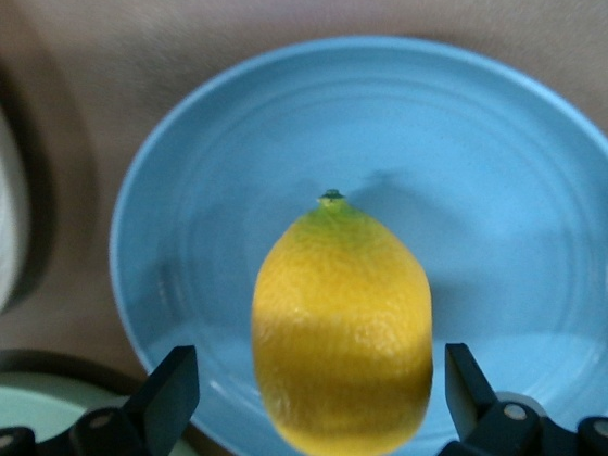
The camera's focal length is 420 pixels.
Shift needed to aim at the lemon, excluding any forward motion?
8 millimeters right; 27 millimeters up
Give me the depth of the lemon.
Around 122 millimeters
